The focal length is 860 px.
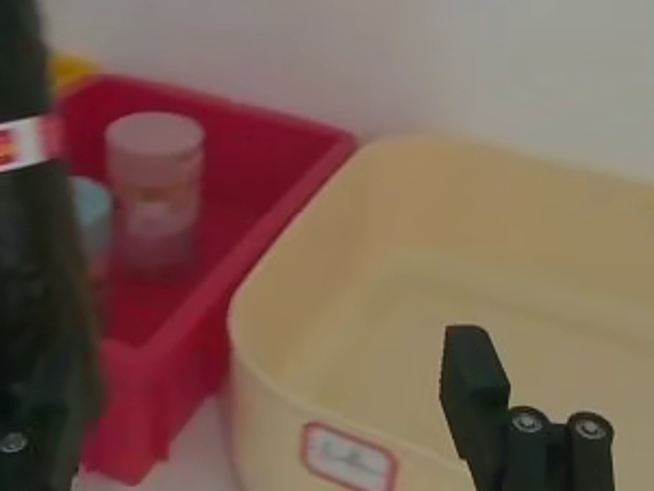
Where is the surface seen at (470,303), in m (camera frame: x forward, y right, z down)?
(0.468, 0.075, 0.030)

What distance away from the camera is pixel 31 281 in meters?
0.184

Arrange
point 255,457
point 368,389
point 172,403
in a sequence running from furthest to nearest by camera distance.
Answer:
point 368,389, point 172,403, point 255,457

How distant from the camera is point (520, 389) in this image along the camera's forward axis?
416 millimetres

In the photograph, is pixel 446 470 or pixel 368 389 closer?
pixel 446 470

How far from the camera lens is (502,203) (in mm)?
476

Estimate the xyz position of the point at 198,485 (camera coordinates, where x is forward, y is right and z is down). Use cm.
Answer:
(34.1, -5.1, 9.4)

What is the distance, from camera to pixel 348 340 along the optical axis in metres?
0.434

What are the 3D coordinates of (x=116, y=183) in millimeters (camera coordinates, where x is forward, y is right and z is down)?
(423, -107, -31)

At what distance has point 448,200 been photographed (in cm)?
48.6

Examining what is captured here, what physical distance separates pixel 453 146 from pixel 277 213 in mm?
128

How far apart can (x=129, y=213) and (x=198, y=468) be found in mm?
138

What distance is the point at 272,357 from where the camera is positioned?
0.388 m

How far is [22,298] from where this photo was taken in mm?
184

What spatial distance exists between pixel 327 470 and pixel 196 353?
0.079 metres

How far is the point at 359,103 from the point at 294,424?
0.258 metres

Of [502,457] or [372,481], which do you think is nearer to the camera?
[502,457]

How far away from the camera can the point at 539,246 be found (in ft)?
1.563

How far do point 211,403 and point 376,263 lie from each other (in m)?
0.145

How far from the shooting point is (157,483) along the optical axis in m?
0.339

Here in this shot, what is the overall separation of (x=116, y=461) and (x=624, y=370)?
248mm

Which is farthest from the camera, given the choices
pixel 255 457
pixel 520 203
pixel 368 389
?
pixel 520 203
